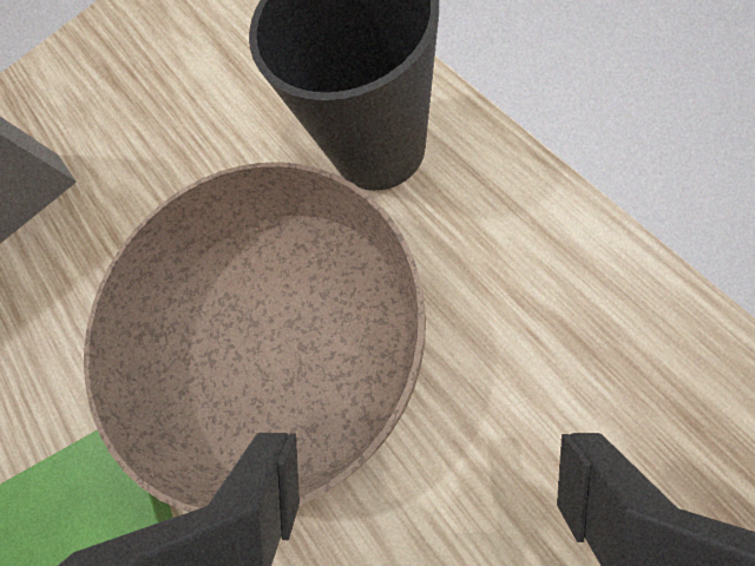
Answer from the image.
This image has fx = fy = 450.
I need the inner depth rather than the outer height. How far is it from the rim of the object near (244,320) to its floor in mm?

37 millimeters

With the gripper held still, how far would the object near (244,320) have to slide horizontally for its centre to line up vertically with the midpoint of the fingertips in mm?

88 millimeters

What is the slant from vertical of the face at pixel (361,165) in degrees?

7 deg

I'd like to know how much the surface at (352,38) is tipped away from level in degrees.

82 deg

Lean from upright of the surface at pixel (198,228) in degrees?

11 deg

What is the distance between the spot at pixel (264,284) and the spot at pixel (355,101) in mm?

105 millimeters

